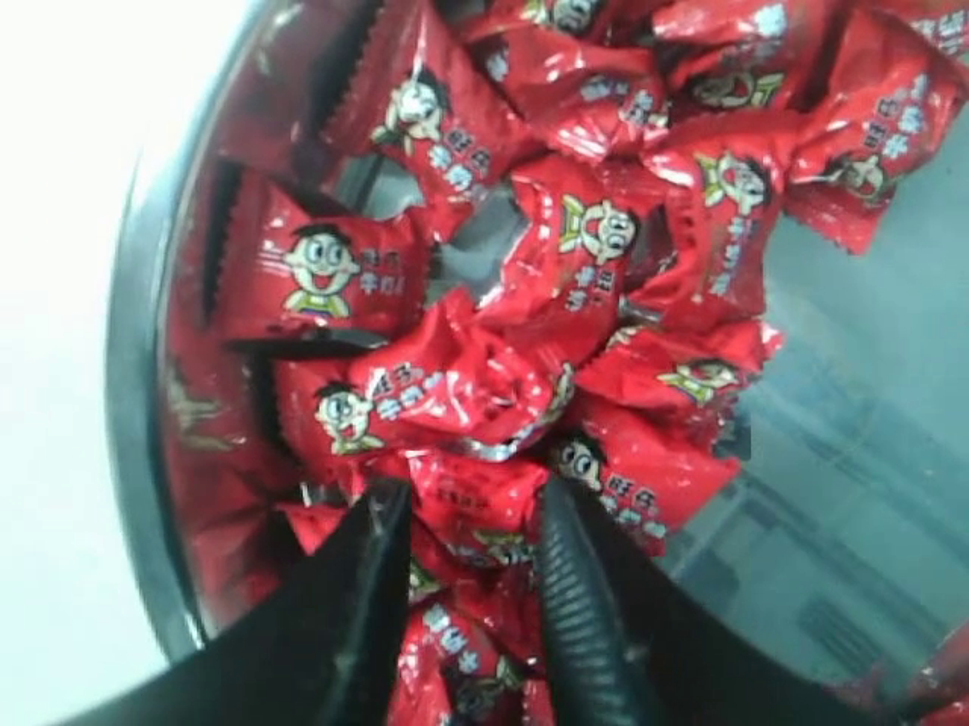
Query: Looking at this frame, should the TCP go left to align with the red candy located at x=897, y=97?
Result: no
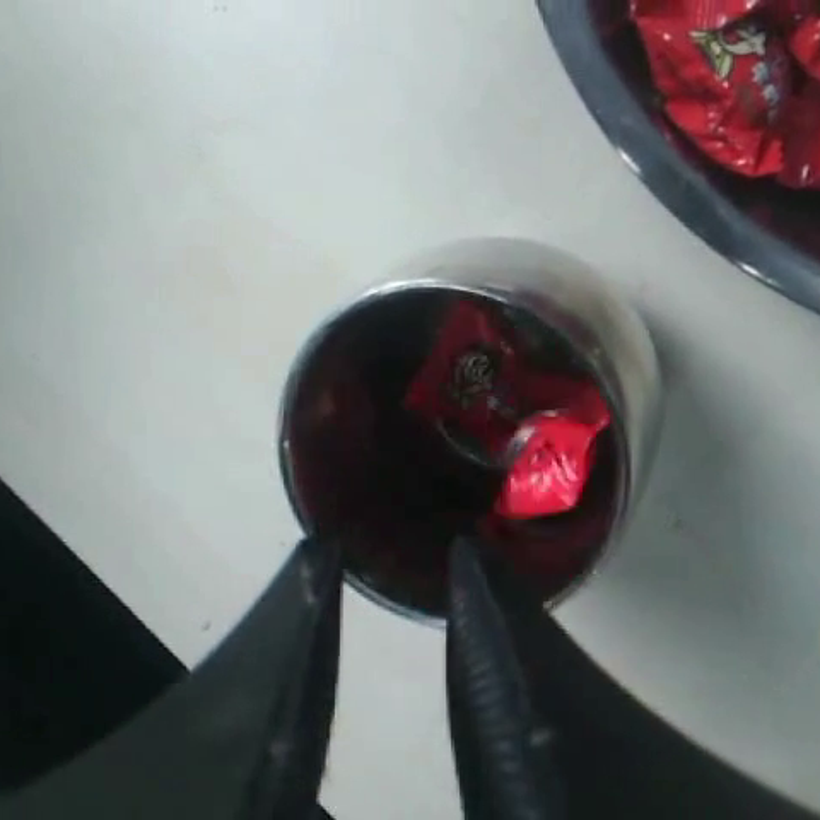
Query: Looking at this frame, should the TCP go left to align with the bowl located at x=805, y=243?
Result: no
